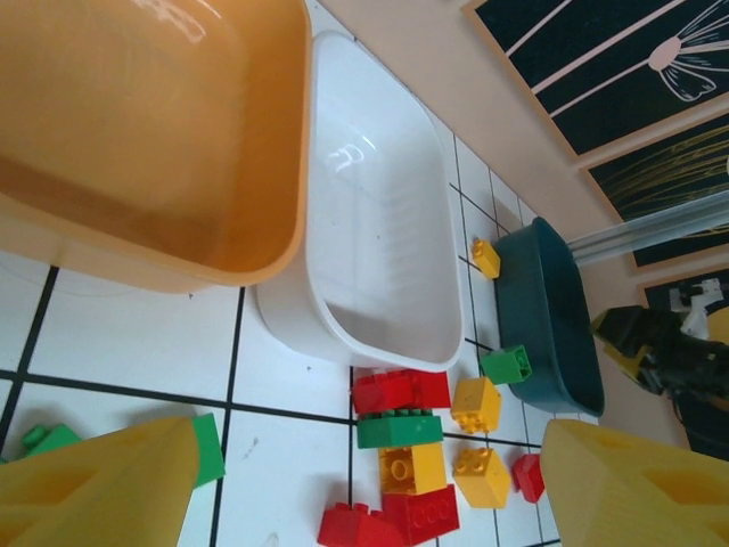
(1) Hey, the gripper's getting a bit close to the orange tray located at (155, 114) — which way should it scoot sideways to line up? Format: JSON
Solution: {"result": "left"}
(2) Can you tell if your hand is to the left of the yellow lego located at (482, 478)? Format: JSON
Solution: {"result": true}
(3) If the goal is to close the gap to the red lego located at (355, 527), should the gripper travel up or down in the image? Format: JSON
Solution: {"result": "down"}
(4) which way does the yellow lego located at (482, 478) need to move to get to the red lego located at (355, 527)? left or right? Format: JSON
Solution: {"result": "left"}
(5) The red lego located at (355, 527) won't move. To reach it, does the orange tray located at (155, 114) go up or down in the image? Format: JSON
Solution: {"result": "down"}
